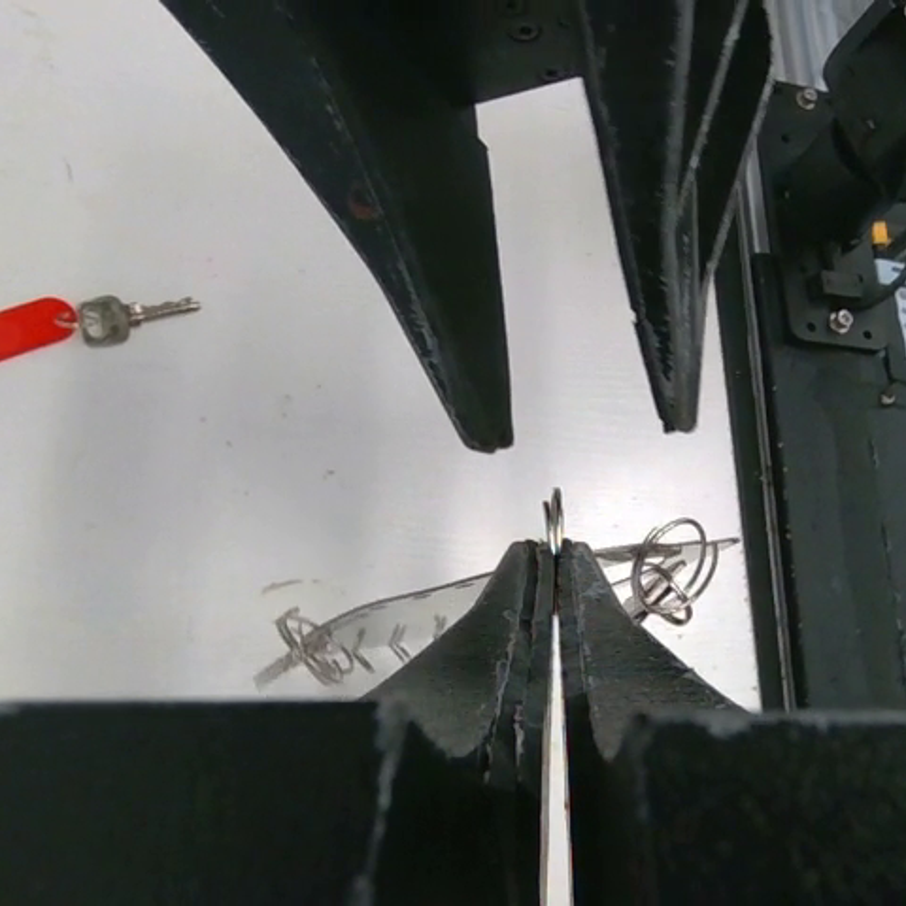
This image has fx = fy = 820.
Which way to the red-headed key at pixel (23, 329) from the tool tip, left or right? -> left
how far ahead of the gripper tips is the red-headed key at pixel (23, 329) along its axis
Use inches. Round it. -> 8 inches
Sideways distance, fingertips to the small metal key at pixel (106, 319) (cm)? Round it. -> 21 centimetres to the left
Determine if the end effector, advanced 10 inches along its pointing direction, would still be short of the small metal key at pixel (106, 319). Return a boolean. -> false
